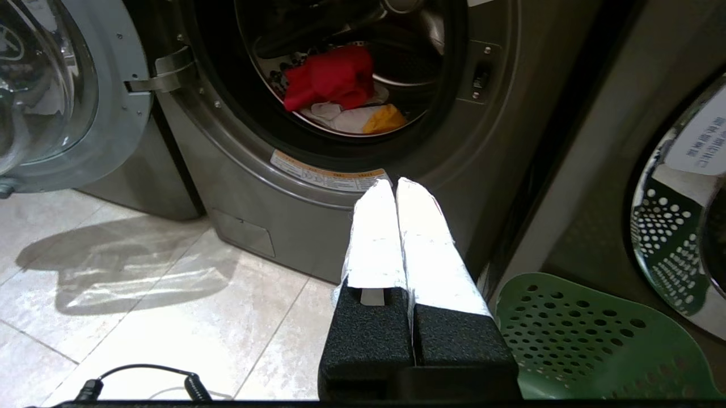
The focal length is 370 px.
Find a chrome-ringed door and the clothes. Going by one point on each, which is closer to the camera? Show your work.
Chrome-ringed door: pixel (678, 215), depth ≈ 42.3 cm
Clothes: pixel (334, 79), depth ≈ 69.4 cm
Depths: 42.3 < 69.4
Closer to the camera: chrome-ringed door
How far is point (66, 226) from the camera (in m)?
1.00
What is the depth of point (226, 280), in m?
0.90
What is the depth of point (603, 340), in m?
0.60
